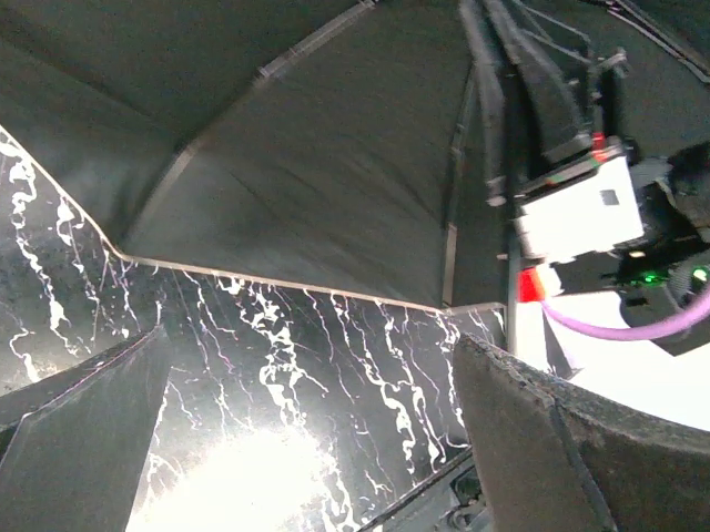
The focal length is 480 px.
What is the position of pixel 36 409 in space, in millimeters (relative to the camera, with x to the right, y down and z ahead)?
(-53, 24, 75)

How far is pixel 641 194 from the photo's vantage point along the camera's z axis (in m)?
0.313

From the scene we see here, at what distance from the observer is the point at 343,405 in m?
0.593

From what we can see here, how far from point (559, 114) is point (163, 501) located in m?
0.469

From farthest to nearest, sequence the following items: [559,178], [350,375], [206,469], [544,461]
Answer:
[350,375] → [206,469] → [559,178] → [544,461]

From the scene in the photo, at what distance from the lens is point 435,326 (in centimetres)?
71.6

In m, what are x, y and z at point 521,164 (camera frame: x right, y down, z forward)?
(0.093, -0.057, 0.279)

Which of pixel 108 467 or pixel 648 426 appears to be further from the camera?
pixel 108 467

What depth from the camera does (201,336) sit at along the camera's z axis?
1.715ft

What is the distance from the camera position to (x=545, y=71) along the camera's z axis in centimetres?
27.7

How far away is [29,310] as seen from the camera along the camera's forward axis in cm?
43.8

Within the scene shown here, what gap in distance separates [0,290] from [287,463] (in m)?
0.346

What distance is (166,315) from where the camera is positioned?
0.509 meters

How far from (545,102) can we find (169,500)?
1.536 feet

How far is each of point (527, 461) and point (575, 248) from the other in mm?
177

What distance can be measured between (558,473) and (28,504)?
0.087m

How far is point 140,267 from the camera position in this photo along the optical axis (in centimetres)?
51.0

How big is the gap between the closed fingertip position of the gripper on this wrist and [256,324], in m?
0.431

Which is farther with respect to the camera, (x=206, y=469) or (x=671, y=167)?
(x=206, y=469)

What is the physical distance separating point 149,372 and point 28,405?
4.8cm

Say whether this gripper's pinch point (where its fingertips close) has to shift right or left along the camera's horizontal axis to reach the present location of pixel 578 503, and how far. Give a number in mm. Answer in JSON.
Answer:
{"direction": "right", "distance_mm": 50}

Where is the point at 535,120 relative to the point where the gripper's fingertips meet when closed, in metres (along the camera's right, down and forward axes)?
(0.118, -0.103, 0.137)

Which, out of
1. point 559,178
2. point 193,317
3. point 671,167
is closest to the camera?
point 559,178

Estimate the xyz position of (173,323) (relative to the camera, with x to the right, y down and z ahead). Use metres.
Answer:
(-0.199, 0.063, 0.510)

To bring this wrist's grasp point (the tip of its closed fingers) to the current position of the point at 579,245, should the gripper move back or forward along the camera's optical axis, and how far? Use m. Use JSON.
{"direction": "forward", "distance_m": 0.099}

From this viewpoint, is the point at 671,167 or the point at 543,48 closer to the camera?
the point at 543,48

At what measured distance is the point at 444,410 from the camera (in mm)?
677
